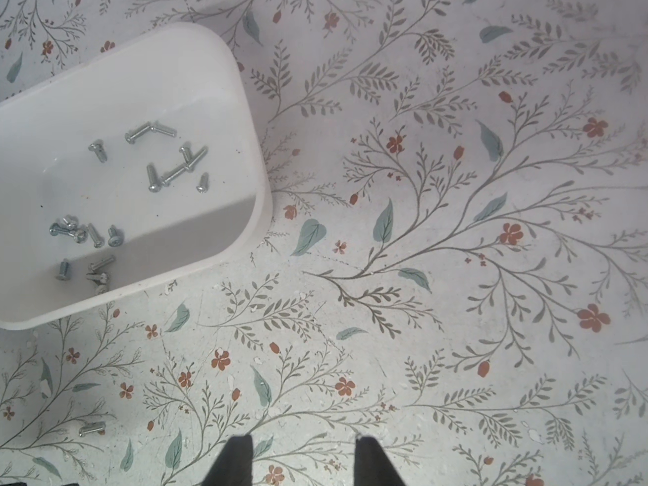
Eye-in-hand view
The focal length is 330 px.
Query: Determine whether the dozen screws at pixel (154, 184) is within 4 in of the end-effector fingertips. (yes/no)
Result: No.
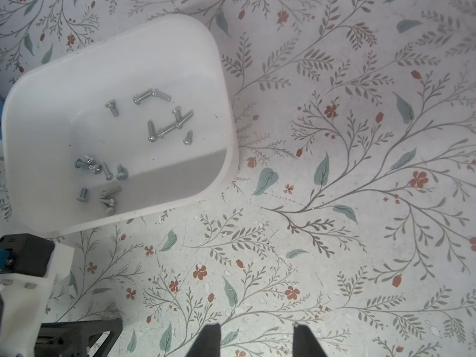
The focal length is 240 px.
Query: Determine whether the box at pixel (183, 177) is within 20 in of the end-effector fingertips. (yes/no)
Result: Yes.
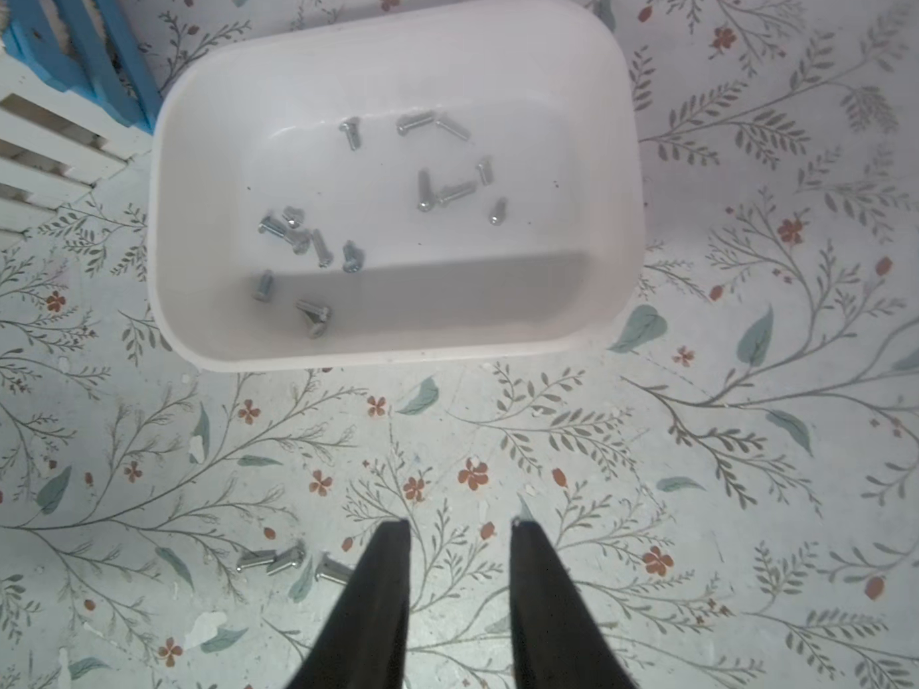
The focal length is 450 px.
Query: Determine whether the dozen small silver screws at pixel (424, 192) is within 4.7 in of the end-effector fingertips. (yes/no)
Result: No.
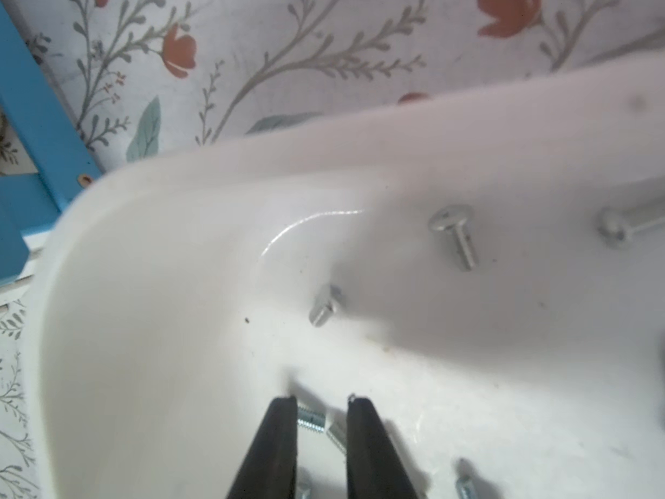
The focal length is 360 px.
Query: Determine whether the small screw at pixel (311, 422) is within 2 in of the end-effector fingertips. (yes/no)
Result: Yes.
